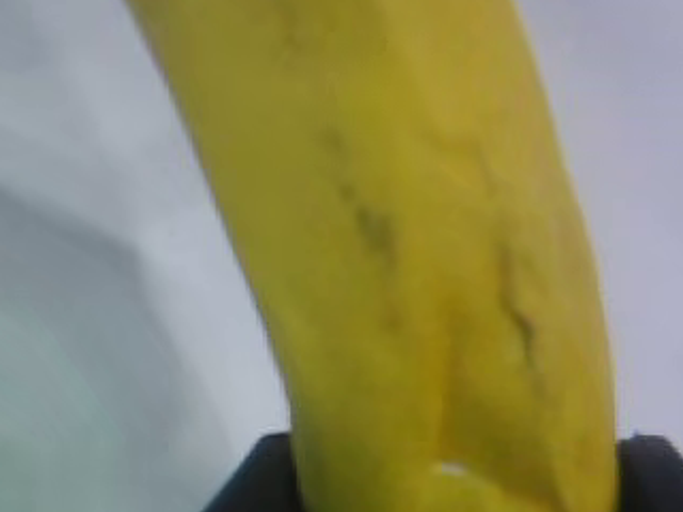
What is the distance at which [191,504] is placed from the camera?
0.276 m

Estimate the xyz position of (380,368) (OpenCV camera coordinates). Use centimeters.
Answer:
(0.3, 0.9, 8.9)

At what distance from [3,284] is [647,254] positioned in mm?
165

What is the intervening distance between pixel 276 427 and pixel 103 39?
0.109 m

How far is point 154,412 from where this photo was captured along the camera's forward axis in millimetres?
277

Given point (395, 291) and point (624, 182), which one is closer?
point (395, 291)

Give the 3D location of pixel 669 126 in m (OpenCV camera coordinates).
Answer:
(0.082, -0.033, 0.257)

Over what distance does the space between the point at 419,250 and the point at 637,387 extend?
0.190m

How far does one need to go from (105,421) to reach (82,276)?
38mm

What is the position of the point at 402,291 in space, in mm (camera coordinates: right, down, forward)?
(5, 3, 87)

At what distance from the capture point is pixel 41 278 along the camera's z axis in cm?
27.9

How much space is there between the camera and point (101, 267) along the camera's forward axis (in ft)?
0.910

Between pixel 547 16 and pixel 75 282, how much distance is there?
0.138 m

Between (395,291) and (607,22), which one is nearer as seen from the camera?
(395,291)

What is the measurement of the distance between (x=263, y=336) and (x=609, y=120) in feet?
0.340

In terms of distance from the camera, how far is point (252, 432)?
27.4 cm

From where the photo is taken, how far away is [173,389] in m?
0.276

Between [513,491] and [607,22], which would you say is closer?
[513,491]

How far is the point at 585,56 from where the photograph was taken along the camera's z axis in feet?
0.851

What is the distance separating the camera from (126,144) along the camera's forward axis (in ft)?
0.902

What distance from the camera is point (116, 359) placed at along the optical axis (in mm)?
277
